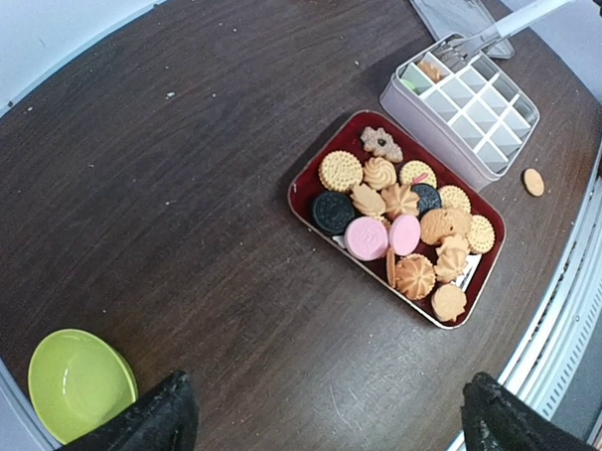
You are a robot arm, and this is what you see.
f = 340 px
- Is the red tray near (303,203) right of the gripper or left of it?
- Left
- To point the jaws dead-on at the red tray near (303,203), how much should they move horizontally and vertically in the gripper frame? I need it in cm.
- Left by 2.8 cm, down by 3.7 cm
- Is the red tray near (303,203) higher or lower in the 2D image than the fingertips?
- Higher
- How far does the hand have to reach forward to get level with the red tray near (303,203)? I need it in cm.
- 26.2 cm
